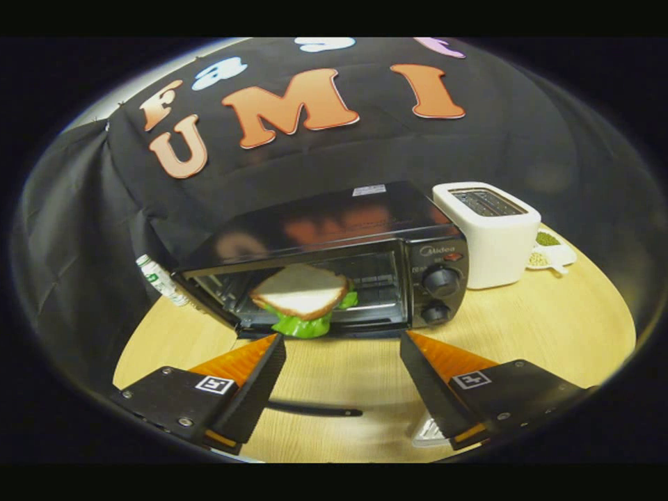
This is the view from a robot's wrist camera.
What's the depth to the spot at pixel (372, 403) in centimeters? Depth: 22.5 cm.
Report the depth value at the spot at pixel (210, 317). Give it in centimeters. 49.9 cm or so.
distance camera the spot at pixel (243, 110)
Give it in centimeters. That's 48.7 cm.
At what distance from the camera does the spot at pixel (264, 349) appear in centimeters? 12.0 cm from the camera.
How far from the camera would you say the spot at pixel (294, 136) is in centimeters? It's 55.0 cm away.
